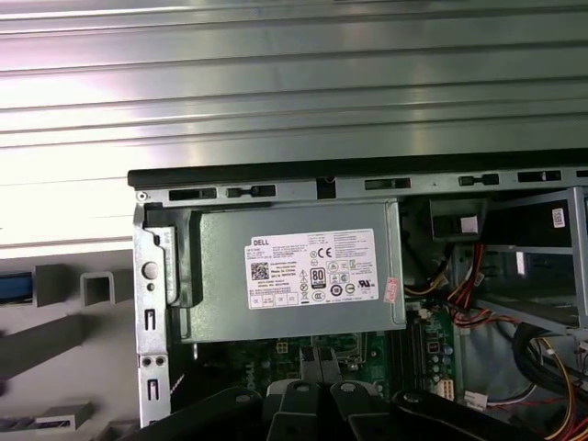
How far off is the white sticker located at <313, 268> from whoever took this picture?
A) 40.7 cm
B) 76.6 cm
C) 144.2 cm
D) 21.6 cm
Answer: D)
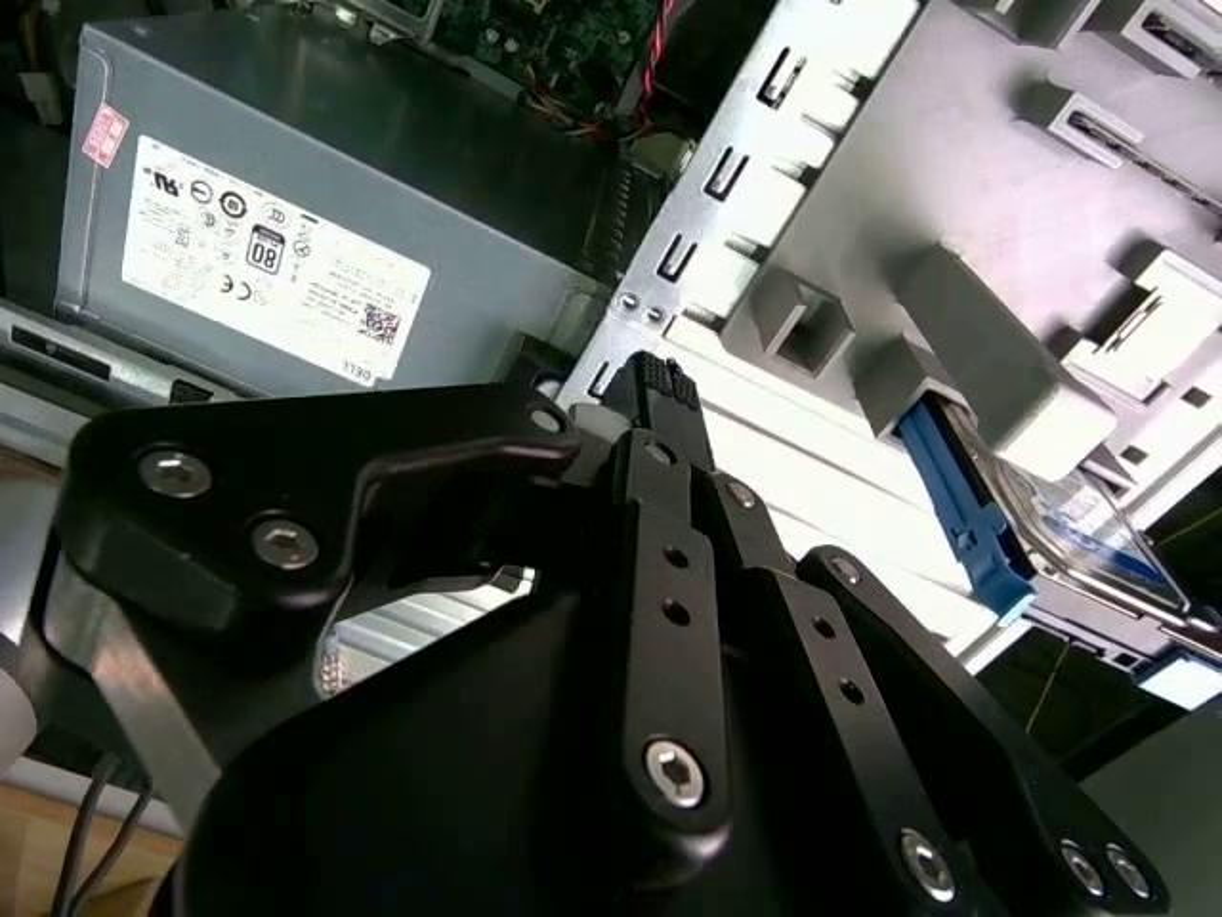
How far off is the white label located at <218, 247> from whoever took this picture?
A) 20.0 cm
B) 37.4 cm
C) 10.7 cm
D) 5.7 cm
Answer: A)
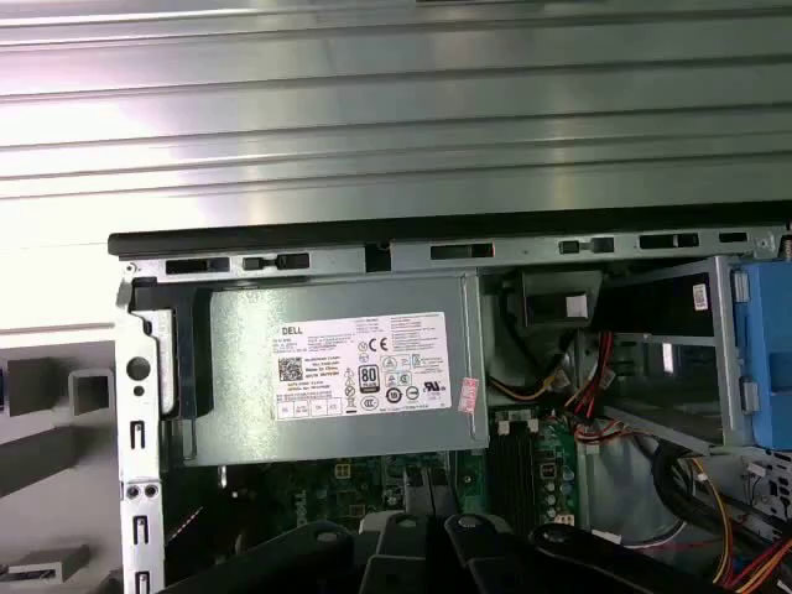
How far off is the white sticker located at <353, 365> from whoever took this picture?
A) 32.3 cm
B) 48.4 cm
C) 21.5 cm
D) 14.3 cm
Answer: C)
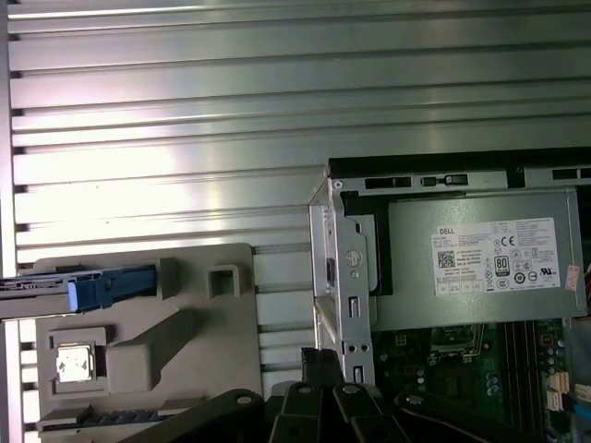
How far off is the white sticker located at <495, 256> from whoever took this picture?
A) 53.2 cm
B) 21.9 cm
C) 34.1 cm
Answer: B)
